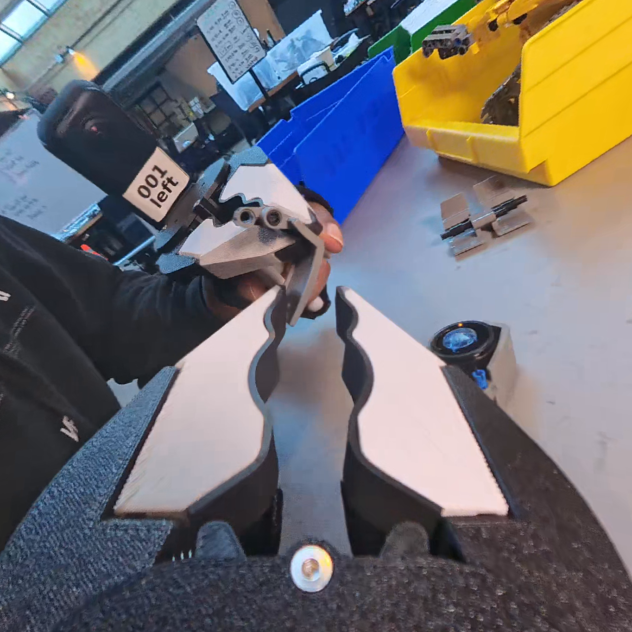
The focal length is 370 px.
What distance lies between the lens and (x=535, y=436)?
163 mm

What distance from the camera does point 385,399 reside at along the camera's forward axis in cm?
8.4

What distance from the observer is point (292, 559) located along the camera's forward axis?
0.05 metres

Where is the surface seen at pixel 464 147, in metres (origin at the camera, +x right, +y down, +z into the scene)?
(0.125, -0.141, 0.322)

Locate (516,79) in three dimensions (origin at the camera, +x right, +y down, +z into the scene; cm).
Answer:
(16.7, -19.5, 31.9)

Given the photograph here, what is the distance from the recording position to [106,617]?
4.5 cm

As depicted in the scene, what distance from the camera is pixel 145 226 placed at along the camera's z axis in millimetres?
3201

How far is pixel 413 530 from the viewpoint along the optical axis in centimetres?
5.8

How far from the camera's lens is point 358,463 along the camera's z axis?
0.07 meters

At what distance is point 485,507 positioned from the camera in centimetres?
6.2

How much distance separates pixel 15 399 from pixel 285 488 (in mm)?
187

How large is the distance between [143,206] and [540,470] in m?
0.26

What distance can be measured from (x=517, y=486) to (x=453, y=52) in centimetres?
40.4

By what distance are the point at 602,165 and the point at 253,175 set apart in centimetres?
24.7

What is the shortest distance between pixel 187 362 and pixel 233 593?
0.188 feet

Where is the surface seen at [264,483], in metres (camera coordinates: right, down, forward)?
(-0.010, 0.032, 0.070)

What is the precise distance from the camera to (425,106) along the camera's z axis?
0.42m

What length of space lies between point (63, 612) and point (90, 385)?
29.8cm
